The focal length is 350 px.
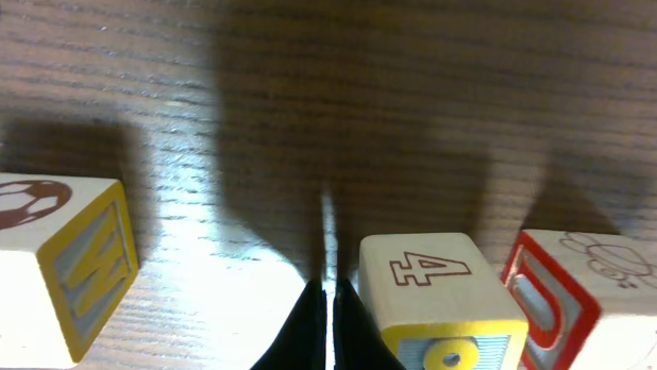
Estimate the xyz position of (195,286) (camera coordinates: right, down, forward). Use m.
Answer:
(-0.038, 0.029, 0.097)

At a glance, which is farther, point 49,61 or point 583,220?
point 583,220

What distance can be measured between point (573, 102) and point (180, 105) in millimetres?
89

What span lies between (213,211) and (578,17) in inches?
3.63

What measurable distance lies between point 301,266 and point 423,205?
37 mm

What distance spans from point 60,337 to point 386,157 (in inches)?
3.00

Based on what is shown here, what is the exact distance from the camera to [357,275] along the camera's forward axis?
0.098 meters

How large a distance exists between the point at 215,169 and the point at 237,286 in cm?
3.6

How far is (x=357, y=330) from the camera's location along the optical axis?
67mm

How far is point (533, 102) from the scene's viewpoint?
78mm

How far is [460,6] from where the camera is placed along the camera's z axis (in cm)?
7.0

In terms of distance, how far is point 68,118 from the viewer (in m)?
0.076

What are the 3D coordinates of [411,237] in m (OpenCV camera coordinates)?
(0.022, 0.014, 0.090)

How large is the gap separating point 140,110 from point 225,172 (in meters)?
0.023

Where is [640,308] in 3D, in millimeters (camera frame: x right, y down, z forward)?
(61, 24, 68)

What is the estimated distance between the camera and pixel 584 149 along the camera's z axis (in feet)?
0.274

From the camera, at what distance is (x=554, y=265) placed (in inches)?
3.18

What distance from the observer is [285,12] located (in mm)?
69

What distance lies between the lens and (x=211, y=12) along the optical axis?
0.223ft
